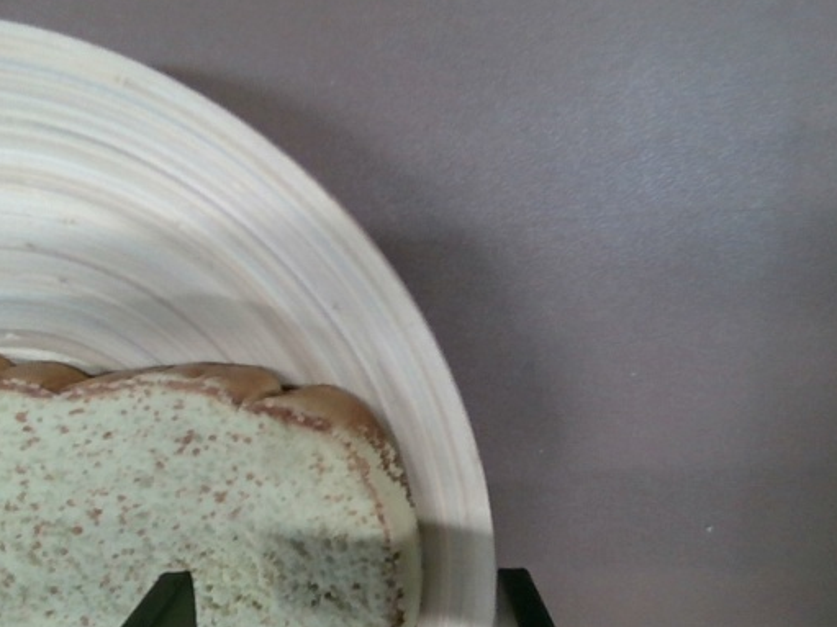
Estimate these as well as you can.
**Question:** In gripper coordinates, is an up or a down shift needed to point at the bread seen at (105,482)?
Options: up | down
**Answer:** up

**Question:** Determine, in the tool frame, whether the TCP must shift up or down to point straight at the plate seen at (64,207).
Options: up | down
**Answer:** up

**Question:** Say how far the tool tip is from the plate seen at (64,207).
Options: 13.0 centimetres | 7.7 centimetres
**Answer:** 13.0 centimetres

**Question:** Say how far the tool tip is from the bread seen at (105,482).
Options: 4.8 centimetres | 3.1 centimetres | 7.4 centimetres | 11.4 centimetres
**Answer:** 7.4 centimetres

